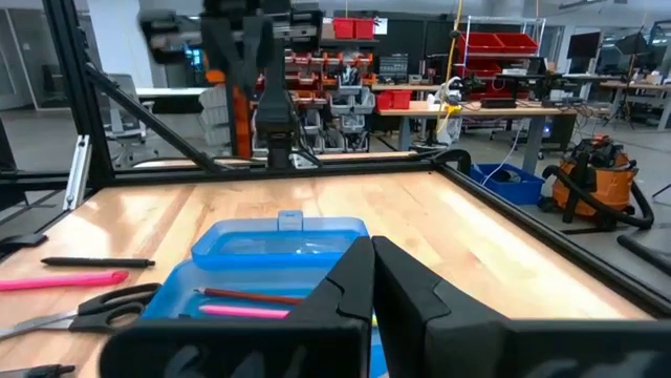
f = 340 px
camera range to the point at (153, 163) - 790 millimetres
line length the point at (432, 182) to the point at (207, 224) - 442 millimetres
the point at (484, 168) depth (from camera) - 2754 millimetres
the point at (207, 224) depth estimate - 531 millimetres
